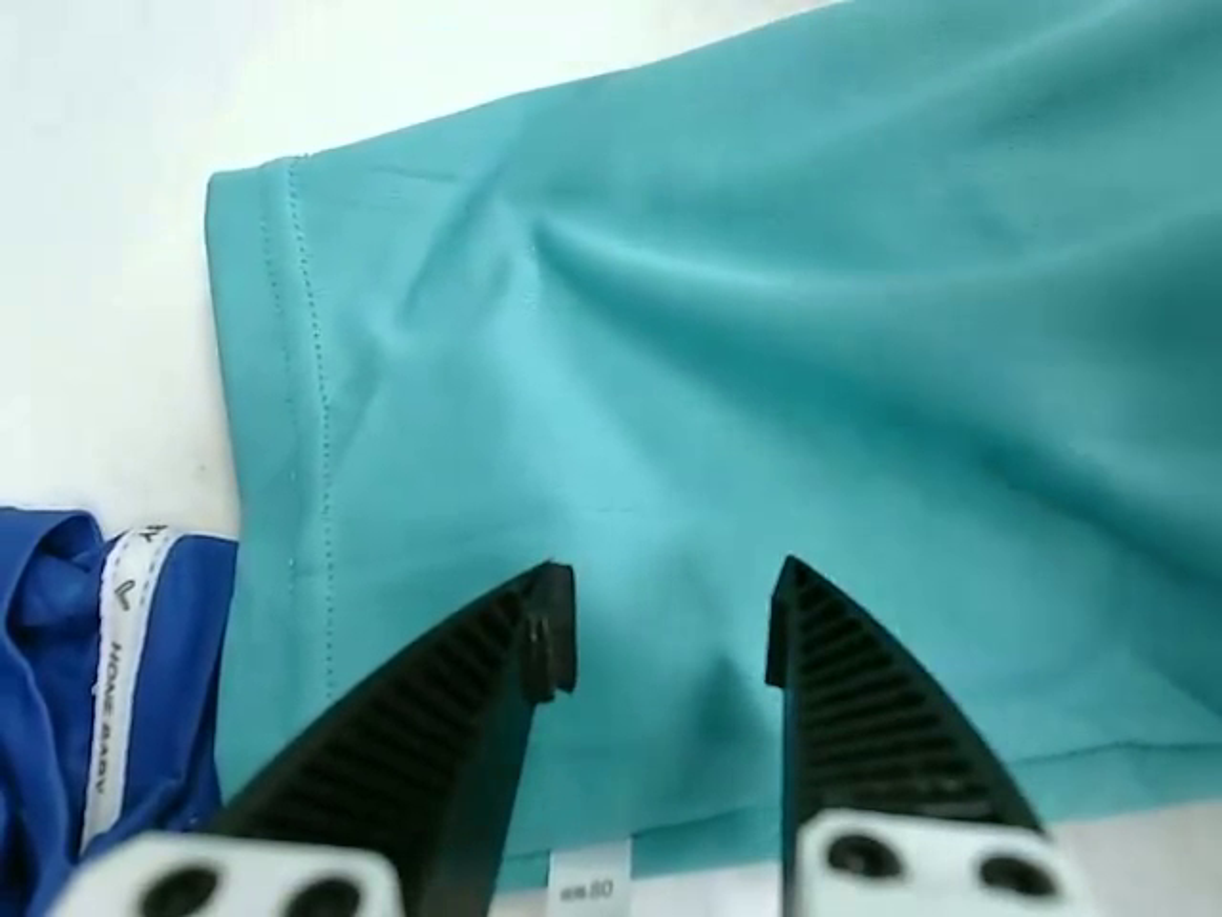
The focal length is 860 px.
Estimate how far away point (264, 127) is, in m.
0.21
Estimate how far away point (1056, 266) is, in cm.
15.4
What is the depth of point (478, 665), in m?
0.11
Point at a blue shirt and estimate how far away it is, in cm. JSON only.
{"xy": [96, 690], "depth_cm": 16.8}
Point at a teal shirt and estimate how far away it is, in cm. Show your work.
Position in the image: (764, 308)
Endpoints: (711, 45), (729, 867)
Span in the image = √((729 − 711)² + (867 − 45)²) = 822 px
Physical span ≈ 16.1 cm
Distance from the camera = focal length × physical span / span in the image = 860 × 16.1 / 822 = 16.8 cm
